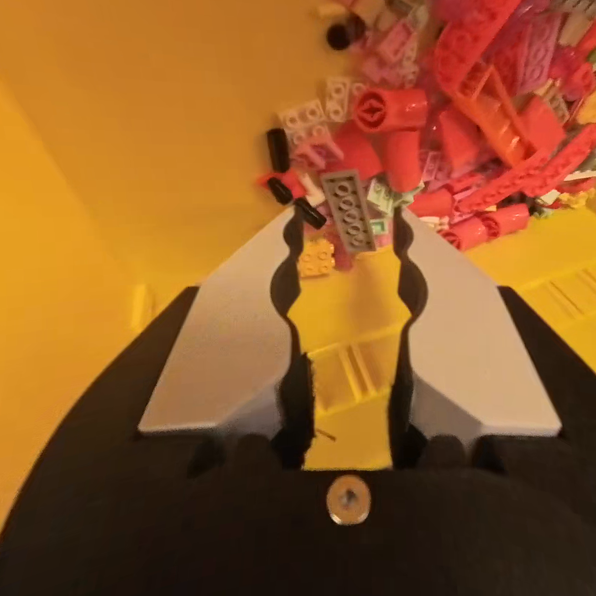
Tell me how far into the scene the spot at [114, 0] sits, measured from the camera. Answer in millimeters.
99 millimeters.
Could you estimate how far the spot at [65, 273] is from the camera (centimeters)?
13.0 centimeters.
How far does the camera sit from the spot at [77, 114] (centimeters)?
12.0 centimeters.
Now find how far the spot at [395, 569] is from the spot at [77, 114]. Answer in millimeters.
141 millimeters.
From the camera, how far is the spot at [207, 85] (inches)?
4.7 inches.
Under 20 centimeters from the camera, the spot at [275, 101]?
Yes.
